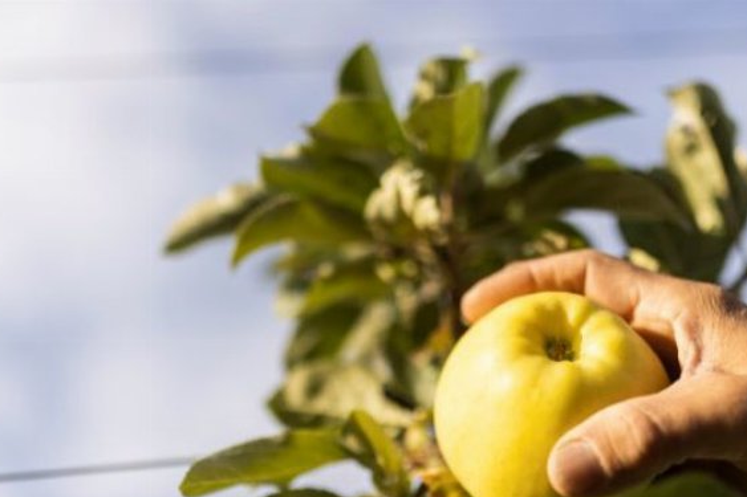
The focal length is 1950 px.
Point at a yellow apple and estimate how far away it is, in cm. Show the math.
Pixel: (534, 396)
Opposite edges: (467, 489), (597, 306)
Size in the image = sqrt((597 - 467)^2 + (489 - 306)^2) = 224 px
Actual size: about 7.7 cm
Depth = focal length * actual size / size in the image = 1950 * 7.7 / 224 = 67.0 cm
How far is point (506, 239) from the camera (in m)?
0.901
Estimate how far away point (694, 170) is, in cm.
90.0
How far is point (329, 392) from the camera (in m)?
0.855
